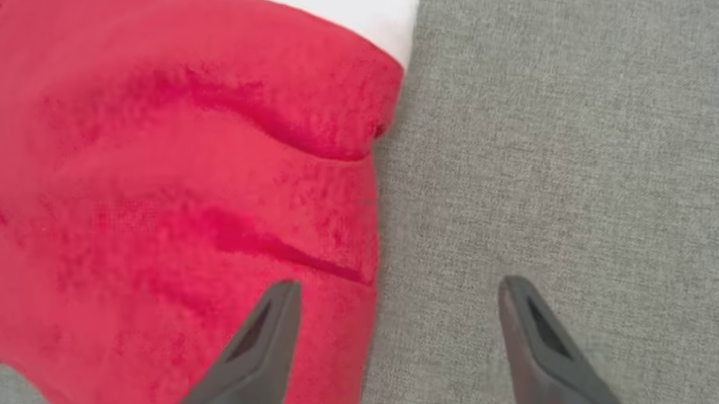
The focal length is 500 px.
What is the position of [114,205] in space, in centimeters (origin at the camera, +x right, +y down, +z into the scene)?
(-7.6, 0.2, 16.5)

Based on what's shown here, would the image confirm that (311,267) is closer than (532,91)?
Yes

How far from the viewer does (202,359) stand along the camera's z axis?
15.2cm

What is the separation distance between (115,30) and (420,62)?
0.101 meters

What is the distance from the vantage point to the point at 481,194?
0.575 feet

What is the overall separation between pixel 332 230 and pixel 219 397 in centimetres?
8.6

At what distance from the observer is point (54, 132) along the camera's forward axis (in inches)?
6.75

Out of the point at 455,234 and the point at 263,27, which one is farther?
the point at 455,234

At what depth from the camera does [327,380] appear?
0.503ft

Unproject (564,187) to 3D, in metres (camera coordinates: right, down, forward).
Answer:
(0.072, -0.005, 0.169)

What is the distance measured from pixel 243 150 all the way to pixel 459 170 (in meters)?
0.074

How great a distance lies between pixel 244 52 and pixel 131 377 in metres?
0.104

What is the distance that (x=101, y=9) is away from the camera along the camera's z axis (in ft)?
0.573

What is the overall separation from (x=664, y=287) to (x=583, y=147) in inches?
2.20

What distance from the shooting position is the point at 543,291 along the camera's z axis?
16.1 cm

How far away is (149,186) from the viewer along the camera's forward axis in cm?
16.2

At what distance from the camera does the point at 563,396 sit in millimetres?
72

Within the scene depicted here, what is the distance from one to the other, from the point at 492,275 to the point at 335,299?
5.5 centimetres

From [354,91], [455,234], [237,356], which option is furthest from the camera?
[455,234]

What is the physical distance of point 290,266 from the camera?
15.7 cm

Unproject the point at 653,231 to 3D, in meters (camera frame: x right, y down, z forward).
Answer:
(0.100, 0.009, 0.159)

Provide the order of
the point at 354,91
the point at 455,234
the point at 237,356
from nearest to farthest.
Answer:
the point at 237,356
the point at 354,91
the point at 455,234

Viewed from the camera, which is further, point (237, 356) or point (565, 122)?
point (565, 122)
